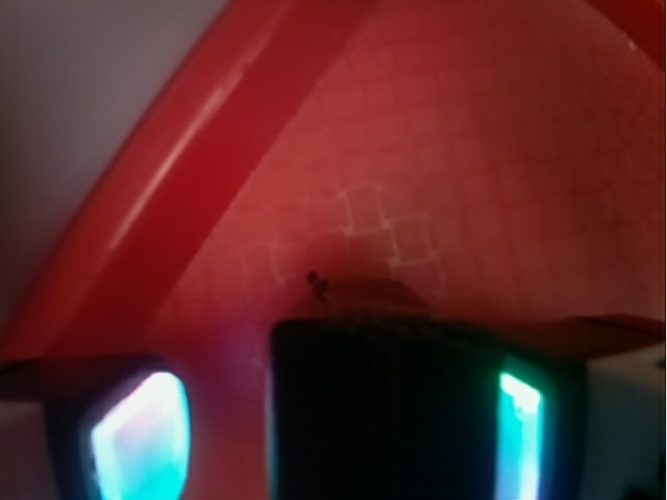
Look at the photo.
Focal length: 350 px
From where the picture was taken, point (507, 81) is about 0.07 metres away.
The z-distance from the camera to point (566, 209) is 0.07 metres.
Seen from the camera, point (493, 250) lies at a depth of 0.07 metres.
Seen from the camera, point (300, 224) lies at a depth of 0.08 metres.
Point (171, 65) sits 0.08 metres from the camera.
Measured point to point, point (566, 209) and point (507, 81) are 0.03 metres apart.
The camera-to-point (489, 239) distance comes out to 0.07 metres.
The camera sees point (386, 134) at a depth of 0.08 metres.
